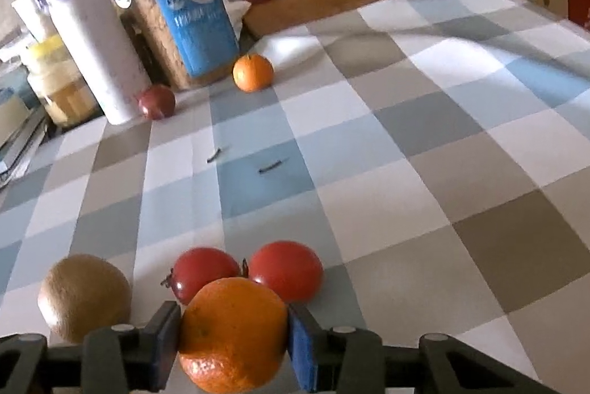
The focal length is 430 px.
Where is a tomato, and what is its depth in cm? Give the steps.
Location: (285, 266)
Edge pixels: (259, 249), (319, 289)
Apparent size = sqrt((319 - 259)^2 + (289 - 249)^2) = 72 px
True size ≈ 3.5 cm
Depth = focal length * true size / apparent size = 430 * 3.5 / 72 = 20.9 cm
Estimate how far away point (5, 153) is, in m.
0.493
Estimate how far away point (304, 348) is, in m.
0.100
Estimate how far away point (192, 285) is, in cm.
21.4
